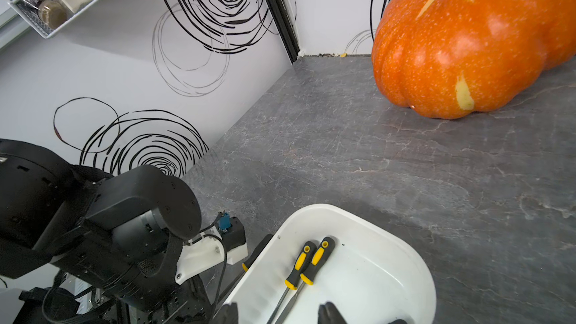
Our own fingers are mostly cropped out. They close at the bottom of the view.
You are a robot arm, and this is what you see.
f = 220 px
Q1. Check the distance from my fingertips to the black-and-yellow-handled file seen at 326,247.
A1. About 20.0 cm from the black-and-yellow-handled file seen at 326,247.

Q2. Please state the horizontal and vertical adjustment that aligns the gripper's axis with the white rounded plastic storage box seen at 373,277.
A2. Aligning the claw with the white rounded plastic storage box seen at 373,277 in the gripper's frame takes 10.8 cm to the right and 11.3 cm down.

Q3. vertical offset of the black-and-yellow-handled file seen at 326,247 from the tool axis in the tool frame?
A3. The gripper's vertical error to the black-and-yellow-handled file seen at 326,247, expressed in its own frame, is 10.4 cm down.

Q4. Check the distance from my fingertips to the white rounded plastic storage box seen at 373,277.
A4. About 19.9 cm from the white rounded plastic storage box seen at 373,277.

